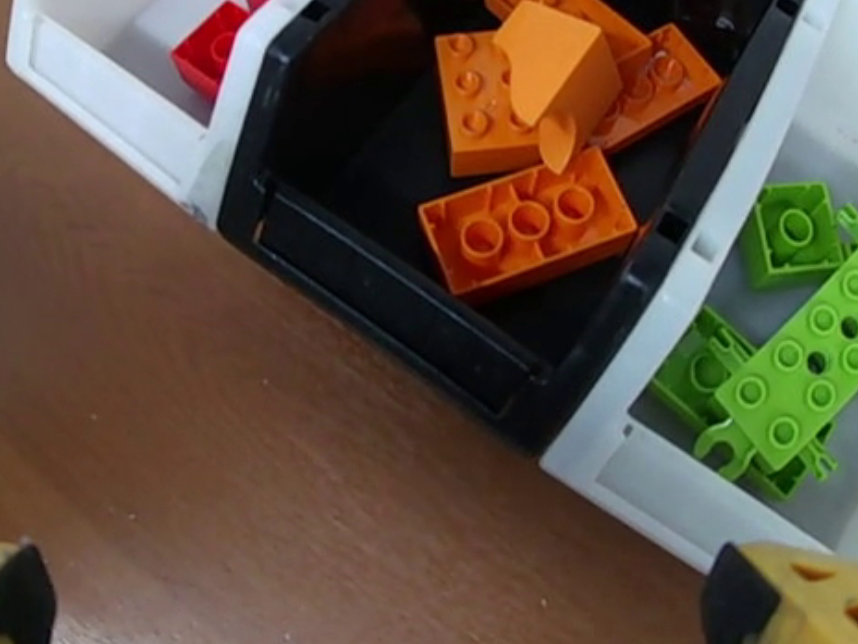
Question: If a tool must reach the red lego at [200, 56] from the side facing the small orange lego at [564, 76], is that right or left, from the camera's view?
Answer: Right.

Question: Suppose the robot wants the red lego at [200, 56] to leave its view as fast as possible. Should it rotate the camera right or left?
Answer: Right.

Question: Which of the image's two halves, left or right, should you print if you want the small orange lego at [564, 76] in the print?
Answer: Right.

